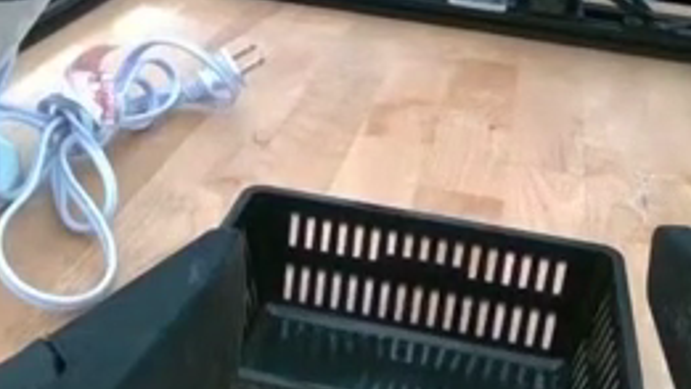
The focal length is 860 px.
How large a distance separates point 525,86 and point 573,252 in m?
0.322

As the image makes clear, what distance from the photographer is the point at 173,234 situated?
0.431 meters

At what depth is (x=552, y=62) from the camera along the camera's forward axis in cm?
68.5

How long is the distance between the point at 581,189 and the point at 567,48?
0.809 feet

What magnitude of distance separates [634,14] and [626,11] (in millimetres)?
12

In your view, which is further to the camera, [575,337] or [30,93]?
[30,93]

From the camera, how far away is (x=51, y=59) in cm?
61.0

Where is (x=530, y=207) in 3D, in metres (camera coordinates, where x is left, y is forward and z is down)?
(-0.104, 0.481, 0.007)

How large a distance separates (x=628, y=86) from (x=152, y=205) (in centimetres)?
38.5

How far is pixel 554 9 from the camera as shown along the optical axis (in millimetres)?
730

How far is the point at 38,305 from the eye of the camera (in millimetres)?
365

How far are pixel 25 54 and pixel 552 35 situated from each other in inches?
16.71

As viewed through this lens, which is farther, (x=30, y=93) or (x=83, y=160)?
(x=30, y=93)

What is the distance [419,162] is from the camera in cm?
51.9

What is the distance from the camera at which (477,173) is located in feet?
1.677

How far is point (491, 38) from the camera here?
0.728 metres

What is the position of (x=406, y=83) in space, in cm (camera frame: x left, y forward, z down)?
(-4.5, 62.3, -8.2)

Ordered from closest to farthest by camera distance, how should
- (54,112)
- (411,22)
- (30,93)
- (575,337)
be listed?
1. (575,337)
2. (54,112)
3. (30,93)
4. (411,22)

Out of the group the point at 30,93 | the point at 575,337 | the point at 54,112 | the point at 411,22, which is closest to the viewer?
the point at 575,337

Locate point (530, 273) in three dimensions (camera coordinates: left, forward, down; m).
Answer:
(-0.073, 0.341, 0.031)

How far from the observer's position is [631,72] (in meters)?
0.680

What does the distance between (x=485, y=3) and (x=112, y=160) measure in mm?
394

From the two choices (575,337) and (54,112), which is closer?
(575,337)
